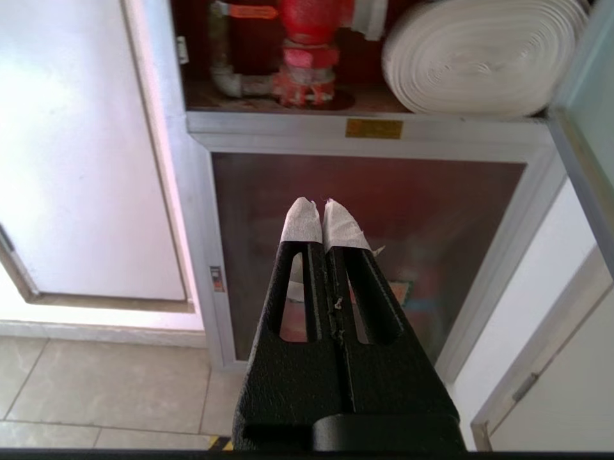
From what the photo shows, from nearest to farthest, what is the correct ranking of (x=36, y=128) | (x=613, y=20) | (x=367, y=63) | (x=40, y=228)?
(x=613, y=20) → (x=367, y=63) → (x=36, y=128) → (x=40, y=228)

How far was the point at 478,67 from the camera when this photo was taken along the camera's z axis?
0.666m

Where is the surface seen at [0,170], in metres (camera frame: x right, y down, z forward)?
(-0.783, -0.153, 1.014)

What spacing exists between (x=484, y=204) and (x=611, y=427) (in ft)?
1.328

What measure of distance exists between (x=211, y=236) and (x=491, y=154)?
1.798 ft

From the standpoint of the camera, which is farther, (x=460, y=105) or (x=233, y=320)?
(x=233, y=320)

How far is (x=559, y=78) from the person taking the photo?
2.183ft

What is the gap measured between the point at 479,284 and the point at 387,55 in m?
0.544

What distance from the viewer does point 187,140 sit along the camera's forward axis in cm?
71.0

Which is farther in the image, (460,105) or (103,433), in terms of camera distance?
(103,433)

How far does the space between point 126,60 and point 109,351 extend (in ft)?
3.346

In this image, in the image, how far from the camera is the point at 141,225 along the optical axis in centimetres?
113.0

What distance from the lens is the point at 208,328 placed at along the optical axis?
1.069m

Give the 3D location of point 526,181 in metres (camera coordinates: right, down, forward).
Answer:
(0.387, -0.086, 0.755)

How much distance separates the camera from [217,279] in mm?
942

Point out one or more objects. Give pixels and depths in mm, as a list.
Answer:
- valve (308,38): 647 mm

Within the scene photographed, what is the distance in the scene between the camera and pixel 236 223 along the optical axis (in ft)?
2.742

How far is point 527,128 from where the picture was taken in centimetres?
68.7
